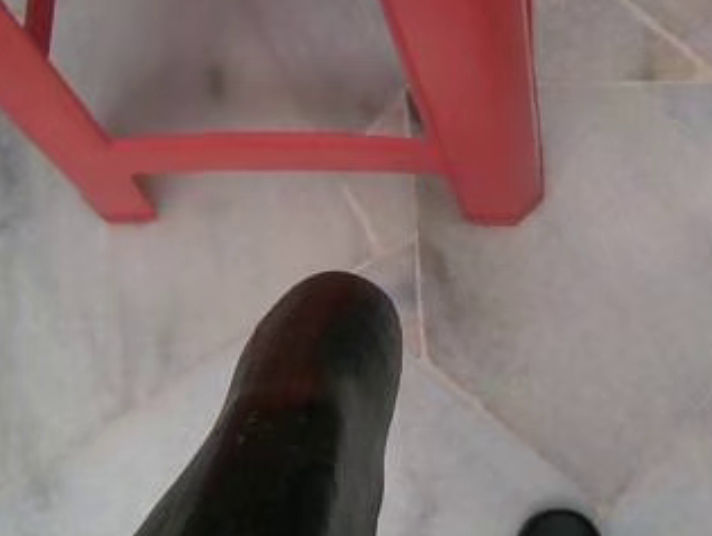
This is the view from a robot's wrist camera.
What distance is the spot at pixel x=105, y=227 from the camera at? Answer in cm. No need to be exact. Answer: 74 centimetres
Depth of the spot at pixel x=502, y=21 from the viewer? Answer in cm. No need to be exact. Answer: 44 centimetres
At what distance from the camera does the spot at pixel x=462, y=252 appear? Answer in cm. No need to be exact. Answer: 69 centimetres
